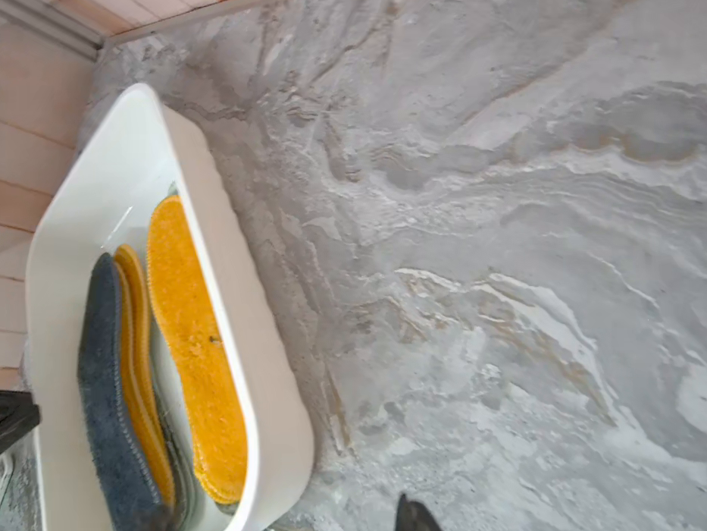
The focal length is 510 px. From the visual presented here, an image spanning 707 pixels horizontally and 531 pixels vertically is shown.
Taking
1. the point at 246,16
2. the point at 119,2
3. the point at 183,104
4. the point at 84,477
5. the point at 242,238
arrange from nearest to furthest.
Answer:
the point at 242,238, the point at 84,477, the point at 246,16, the point at 183,104, the point at 119,2

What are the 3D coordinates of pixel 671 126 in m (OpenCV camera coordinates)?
(0.139, -0.059, 0.244)

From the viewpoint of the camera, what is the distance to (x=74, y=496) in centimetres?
39.4

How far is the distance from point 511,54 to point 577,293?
0.128 metres

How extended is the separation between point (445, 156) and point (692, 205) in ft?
0.396

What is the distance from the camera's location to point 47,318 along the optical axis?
0.460 m

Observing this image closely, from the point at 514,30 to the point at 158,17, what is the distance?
465 mm

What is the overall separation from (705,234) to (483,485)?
5.70 inches

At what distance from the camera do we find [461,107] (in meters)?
0.306

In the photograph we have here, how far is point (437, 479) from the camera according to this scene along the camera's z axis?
280 mm

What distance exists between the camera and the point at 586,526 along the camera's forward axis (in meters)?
0.239

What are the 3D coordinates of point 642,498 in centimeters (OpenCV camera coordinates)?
(11.6, 8.8, 22.9)

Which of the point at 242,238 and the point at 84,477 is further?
the point at 84,477

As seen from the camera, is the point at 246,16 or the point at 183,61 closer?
the point at 246,16

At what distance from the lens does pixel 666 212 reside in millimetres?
240

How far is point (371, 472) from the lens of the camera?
30.2cm

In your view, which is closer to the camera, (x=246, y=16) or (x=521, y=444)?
(x=521, y=444)

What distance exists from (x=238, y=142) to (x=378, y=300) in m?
0.198

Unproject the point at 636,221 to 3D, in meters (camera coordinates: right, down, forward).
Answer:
(0.125, -0.019, 0.246)

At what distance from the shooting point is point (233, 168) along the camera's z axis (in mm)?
424

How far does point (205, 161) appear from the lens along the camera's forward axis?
1.313ft

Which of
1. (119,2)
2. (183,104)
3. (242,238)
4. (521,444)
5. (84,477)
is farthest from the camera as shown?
(119,2)

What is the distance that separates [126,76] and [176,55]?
114mm
